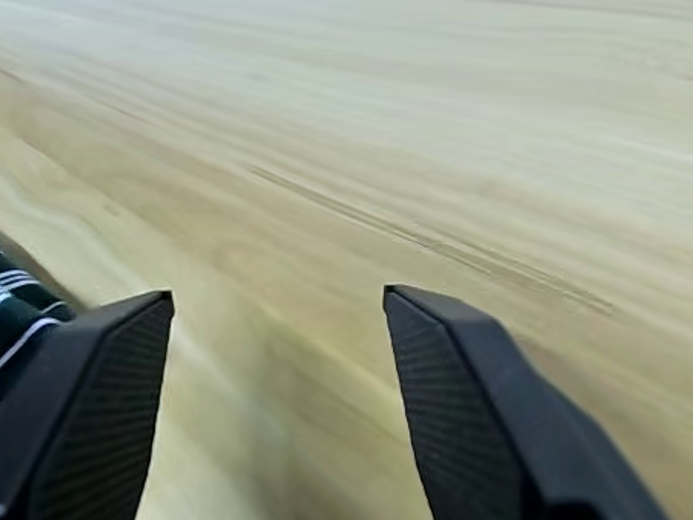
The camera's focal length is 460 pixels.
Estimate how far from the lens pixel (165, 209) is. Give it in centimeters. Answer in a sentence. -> By my estimate, pixel (165, 209) is 16.8 centimetres from the camera.
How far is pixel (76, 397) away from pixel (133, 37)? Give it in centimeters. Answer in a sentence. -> The direct distance between pixel (76, 397) and pixel (133, 37) works out to 25.1 centimetres.
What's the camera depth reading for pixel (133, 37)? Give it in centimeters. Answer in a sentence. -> From where the picture was taken, pixel (133, 37) is about 24.6 centimetres away.
